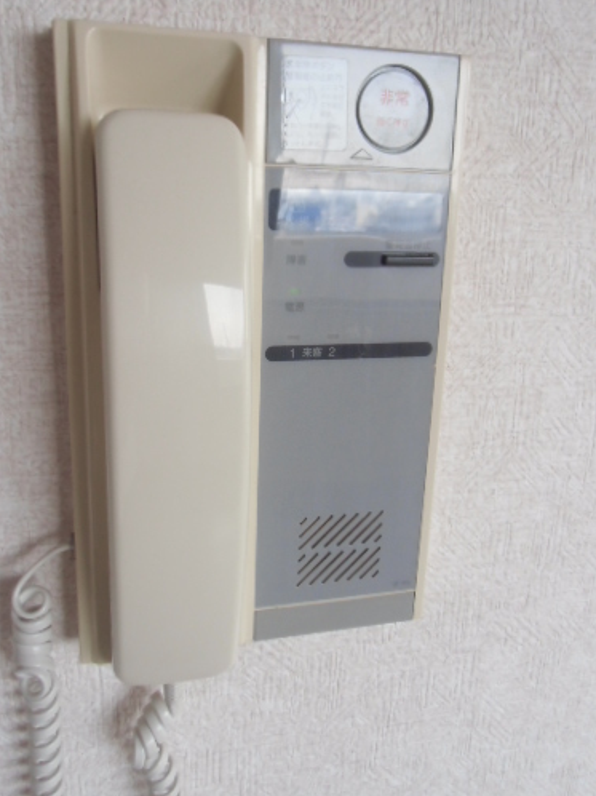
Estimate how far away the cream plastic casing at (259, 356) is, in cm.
25.0
